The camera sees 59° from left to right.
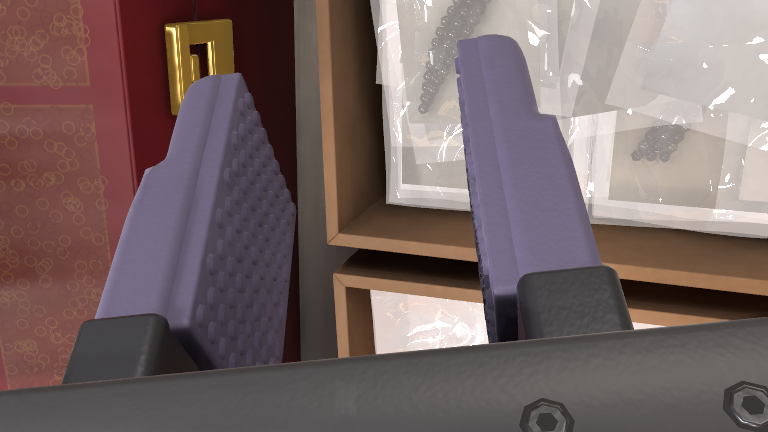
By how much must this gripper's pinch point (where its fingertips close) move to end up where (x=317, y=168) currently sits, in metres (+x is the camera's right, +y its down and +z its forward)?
(-0.025, -0.004, 0.153)

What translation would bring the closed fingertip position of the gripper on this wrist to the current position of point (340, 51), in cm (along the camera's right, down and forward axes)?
(-1.0, -3.5, 7.8)

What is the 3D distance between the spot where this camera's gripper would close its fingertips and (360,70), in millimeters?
100

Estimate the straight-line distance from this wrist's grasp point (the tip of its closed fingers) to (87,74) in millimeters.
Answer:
92

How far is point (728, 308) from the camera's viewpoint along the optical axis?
7.60 inches

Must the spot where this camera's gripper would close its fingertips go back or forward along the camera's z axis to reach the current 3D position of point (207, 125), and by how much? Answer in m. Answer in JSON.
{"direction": "back", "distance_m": 0.022}

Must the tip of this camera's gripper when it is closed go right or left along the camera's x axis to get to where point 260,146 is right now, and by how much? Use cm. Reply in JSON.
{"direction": "left", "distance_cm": 1.9}

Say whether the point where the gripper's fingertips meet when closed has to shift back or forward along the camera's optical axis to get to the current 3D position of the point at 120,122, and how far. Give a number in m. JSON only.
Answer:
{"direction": "forward", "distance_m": 0.054}

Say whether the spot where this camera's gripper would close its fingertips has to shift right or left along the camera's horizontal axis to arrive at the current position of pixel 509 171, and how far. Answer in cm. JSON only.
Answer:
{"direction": "right", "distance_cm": 2.0}

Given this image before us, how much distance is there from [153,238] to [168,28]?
0.376 feet

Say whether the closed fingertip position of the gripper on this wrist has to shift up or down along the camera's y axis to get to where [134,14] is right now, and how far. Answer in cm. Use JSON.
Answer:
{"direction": "up", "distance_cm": 3.8}

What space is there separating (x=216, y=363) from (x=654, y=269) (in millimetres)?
138

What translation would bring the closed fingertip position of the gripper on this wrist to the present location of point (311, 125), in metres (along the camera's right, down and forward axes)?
(-0.026, -0.022, 0.148)

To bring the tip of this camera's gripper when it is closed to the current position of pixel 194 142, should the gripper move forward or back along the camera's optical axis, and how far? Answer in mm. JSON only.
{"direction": "back", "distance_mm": 24}

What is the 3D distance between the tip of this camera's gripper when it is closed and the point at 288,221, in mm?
24

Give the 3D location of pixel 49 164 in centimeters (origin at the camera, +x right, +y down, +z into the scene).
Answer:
(-9.2, -1.4, 18.7)

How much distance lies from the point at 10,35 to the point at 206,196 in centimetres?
11.3

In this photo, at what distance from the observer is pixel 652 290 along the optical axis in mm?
206

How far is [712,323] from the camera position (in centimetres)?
6.6

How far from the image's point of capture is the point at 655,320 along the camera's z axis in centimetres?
19.3
